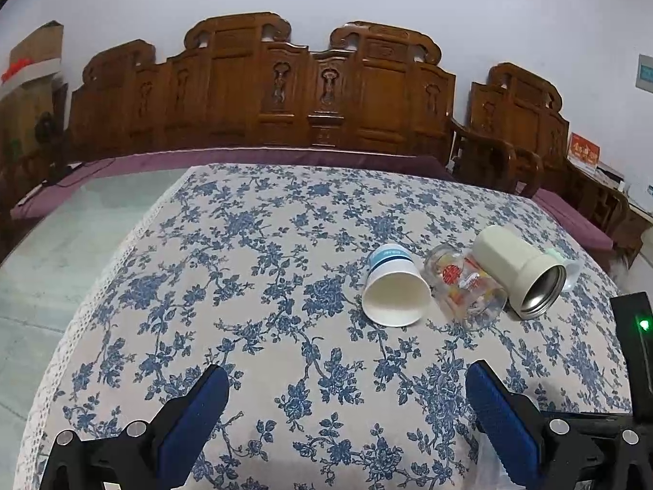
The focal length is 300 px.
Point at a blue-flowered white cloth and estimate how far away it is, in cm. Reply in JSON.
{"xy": [339, 464], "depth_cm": 19.9}
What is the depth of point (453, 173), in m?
1.157
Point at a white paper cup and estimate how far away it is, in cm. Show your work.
Position in the image: (395, 296)
Opposite edges: (367, 280), (430, 292)
Apparent size = sqrt((430 - 367)**2 + (292 - 280)**2) = 64 px
Actual size ~ 6.7 cm
Distance from the camera = focal length * actual size / apparent size = 300 * 6.7 / 64 = 31.4 cm
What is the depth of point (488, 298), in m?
0.339
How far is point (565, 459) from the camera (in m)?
0.051
